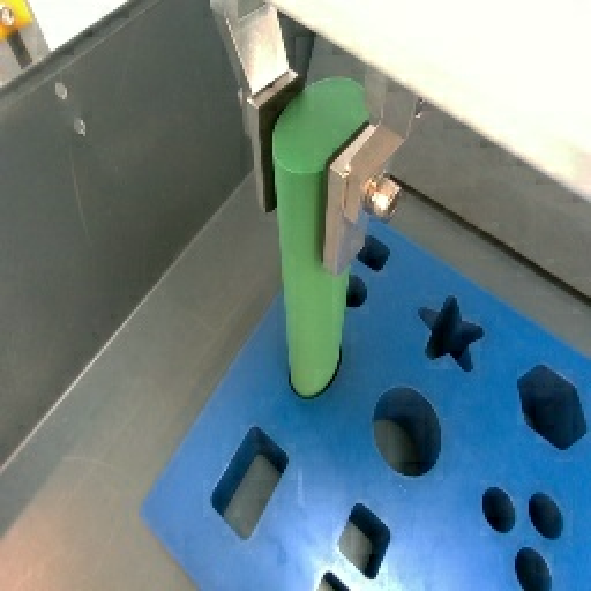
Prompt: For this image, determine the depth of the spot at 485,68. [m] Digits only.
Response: 0.067

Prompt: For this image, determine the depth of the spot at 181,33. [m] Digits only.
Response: 0.288

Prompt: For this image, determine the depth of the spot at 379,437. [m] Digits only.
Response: 0.270

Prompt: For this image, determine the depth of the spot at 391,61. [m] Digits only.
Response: 0.079

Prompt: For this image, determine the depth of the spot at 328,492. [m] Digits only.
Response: 0.210

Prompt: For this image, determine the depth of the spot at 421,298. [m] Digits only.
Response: 0.266

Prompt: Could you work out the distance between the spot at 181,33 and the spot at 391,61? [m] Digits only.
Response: 0.265

